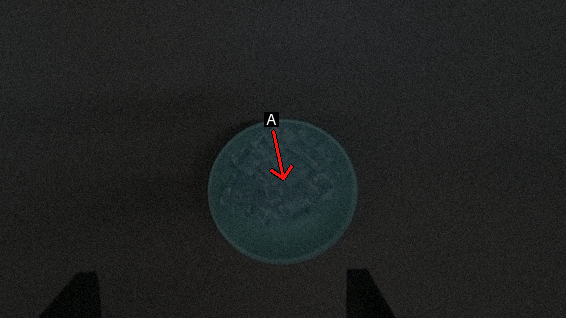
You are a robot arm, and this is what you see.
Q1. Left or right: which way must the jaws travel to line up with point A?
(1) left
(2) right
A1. 2

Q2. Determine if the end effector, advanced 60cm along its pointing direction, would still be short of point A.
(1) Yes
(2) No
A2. 2

